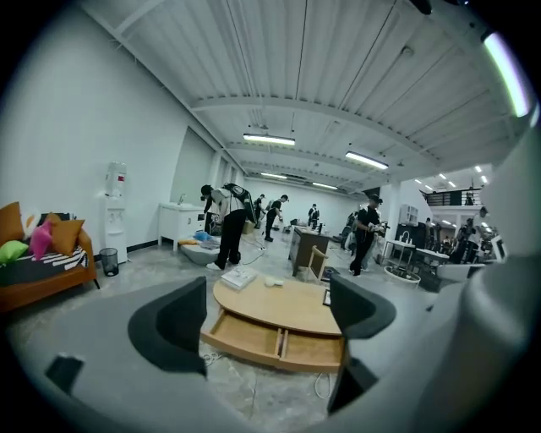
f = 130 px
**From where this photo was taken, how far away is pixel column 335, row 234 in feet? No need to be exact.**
Approximately 15 feet.

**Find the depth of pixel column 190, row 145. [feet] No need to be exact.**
Approximately 8 feet.

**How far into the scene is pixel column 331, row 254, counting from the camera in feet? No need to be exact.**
Approximately 12 feet.

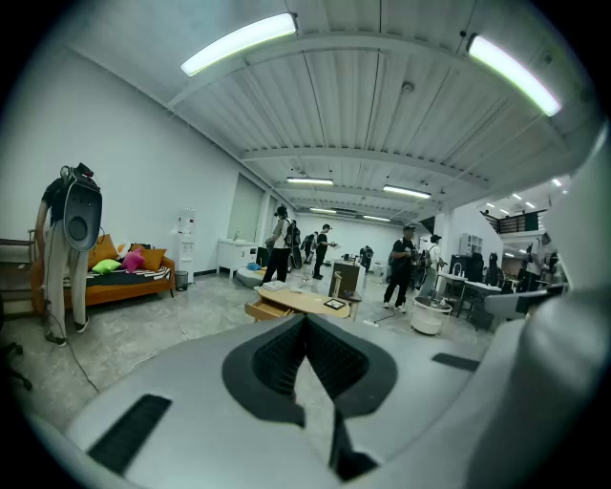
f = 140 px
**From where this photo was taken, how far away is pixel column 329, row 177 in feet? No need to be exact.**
Approximately 12 feet.

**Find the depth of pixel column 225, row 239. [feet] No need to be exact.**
Approximately 10 feet.

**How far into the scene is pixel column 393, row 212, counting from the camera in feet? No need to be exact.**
Approximately 16 feet.

